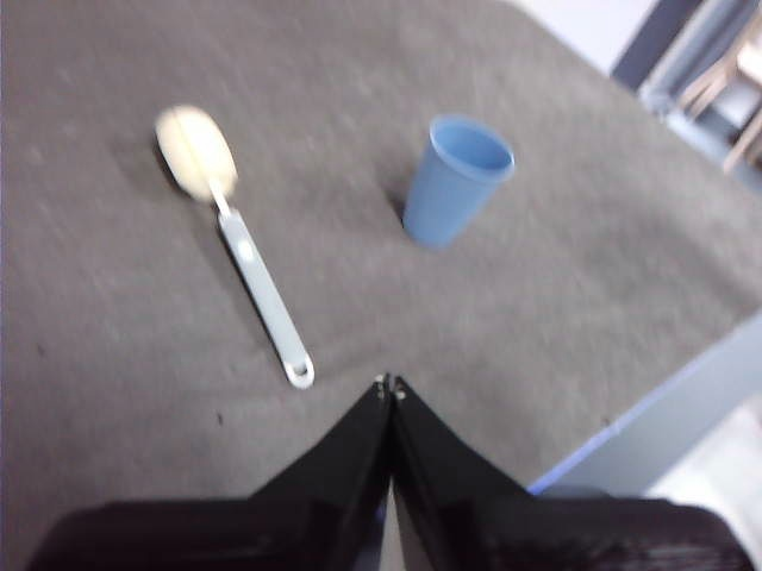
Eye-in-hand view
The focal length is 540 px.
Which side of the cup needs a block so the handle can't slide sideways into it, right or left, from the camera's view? left
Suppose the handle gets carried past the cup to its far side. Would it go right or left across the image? right
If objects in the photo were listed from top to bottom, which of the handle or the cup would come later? the handle
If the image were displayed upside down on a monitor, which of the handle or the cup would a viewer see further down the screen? the cup
